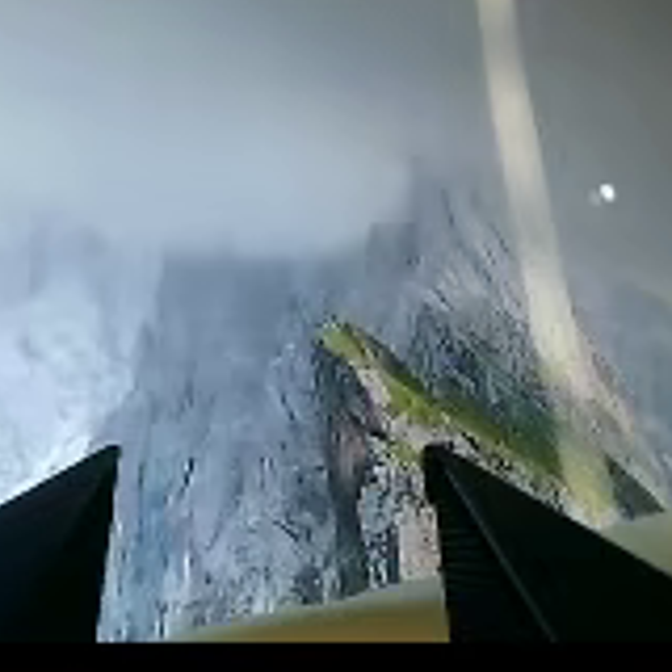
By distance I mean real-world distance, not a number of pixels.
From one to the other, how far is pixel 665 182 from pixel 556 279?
0.127m

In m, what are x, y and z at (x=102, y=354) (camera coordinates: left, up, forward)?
(0.104, -0.009, 0.447)

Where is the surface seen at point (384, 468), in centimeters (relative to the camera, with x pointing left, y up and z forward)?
(-2.3, -6.4, 49.5)

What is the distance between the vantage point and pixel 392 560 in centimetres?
48.1

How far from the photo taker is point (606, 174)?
0.632 metres

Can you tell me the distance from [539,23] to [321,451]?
33.0cm

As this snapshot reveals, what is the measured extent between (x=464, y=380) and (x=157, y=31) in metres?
0.240

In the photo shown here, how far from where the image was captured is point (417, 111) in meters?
0.574

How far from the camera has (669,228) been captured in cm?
64.2

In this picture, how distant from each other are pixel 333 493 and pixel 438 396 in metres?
0.082

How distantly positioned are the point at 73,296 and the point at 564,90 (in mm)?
350

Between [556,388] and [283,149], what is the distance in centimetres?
19.7

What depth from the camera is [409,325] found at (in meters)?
0.528

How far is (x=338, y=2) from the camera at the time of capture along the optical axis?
567mm

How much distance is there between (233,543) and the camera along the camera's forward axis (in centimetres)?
12.0

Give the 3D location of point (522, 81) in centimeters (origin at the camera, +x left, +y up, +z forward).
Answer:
(-11.4, 15.5, 62.1)

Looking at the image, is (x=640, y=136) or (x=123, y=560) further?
(x=640, y=136)

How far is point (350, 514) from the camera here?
0.479m

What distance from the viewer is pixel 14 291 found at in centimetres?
43.6
